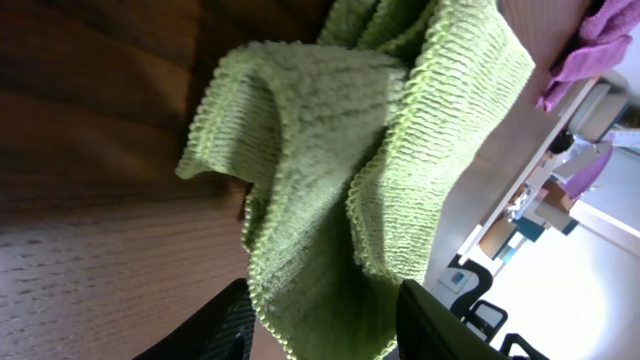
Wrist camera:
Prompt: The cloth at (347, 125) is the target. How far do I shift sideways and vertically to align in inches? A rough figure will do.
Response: right 0 inches, up 2 inches

